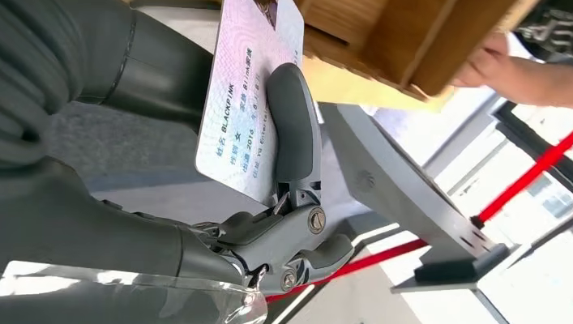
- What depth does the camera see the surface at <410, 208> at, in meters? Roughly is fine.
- Maybe 1.22m.
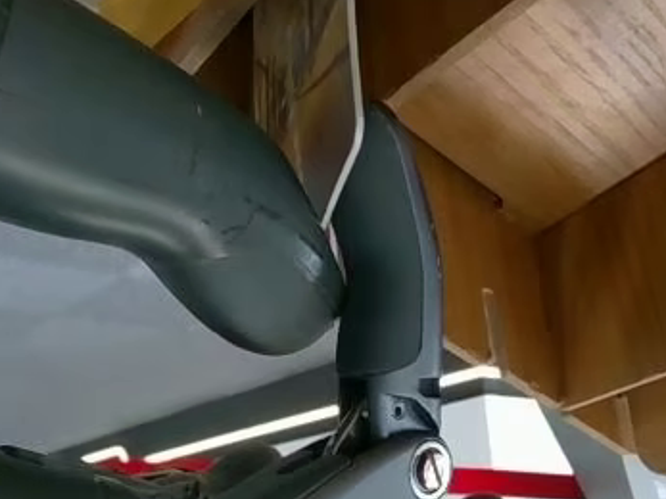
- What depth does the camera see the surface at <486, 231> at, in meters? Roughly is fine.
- Maybe 0.21m.
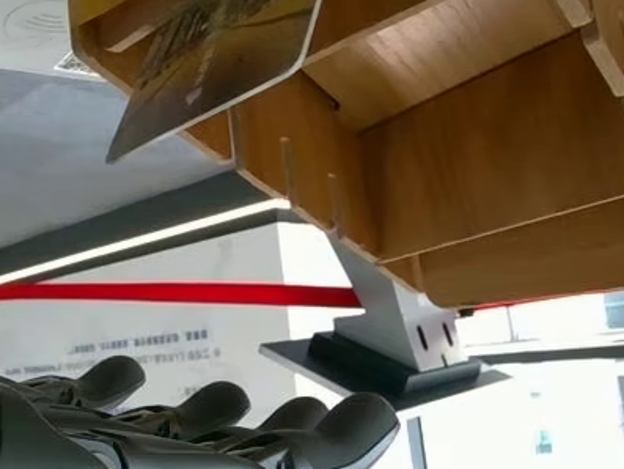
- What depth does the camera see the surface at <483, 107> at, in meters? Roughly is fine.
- Maybe 0.22m.
